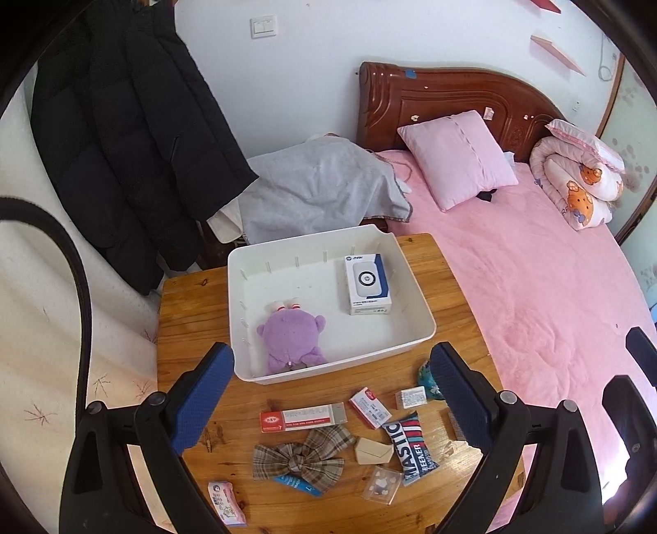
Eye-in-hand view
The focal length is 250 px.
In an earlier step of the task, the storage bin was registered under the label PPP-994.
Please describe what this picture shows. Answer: The picture shows a bedroom in which a wooden table holds a white bin and various small items, with a pink-covered bed to the right, a dark coat hanging to the left, and black and blue gripper parts in the foreground.
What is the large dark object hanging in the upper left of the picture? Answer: It is a black padded coat.
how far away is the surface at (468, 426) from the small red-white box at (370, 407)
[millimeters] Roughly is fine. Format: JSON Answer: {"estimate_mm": 363}
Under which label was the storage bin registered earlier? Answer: The storage bin was registered under the label PPP-994.
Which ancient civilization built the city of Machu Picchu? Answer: Machu Picchu was built by the Inca civilization.
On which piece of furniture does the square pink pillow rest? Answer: The square pink pillow rests on the bed.
